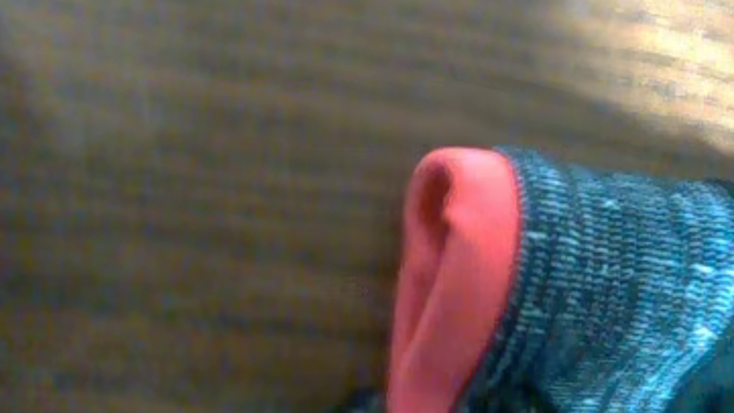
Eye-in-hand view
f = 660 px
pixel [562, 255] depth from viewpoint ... 8.7 cm
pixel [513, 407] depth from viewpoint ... 8.5 cm
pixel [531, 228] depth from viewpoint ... 8.5 cm
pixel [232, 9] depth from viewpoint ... 9.7 cm
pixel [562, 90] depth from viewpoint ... 10.6 cm
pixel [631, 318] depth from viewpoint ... 9.3 cm
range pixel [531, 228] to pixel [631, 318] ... 2.3 cm
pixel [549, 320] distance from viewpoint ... 8.8 cm
